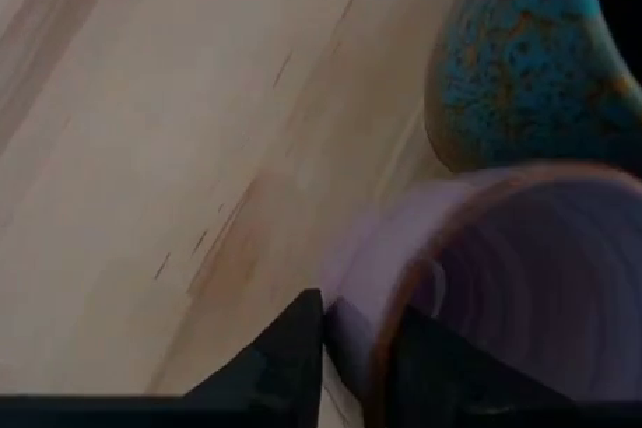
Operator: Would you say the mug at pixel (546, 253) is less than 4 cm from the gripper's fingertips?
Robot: no
